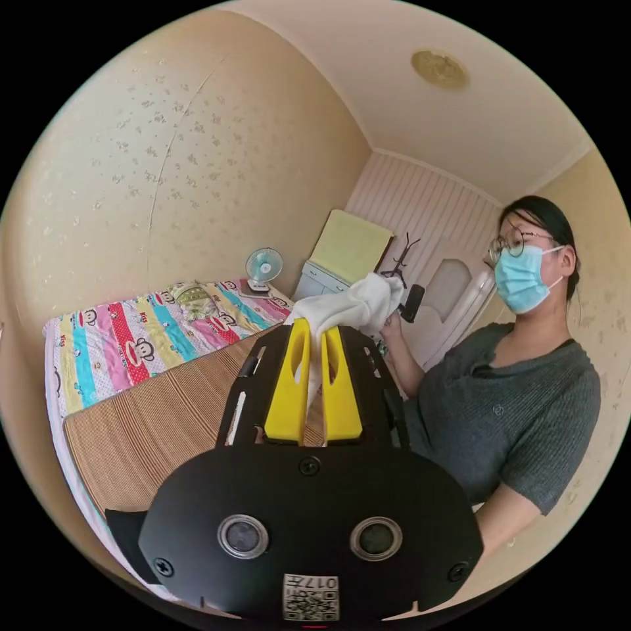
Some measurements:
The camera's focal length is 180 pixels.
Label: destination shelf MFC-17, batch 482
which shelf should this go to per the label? It should go to shelf MFC-17.
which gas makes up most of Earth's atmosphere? Nitrogen
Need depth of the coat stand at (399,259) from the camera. 2.12 metres from the camera.
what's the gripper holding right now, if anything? It's holding a piece of white cloth between its jaws.
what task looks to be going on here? Handling a white cloth over a bed
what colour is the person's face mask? The face mask is light blue.
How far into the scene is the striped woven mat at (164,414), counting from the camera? Somewhere near 0.50 metres.
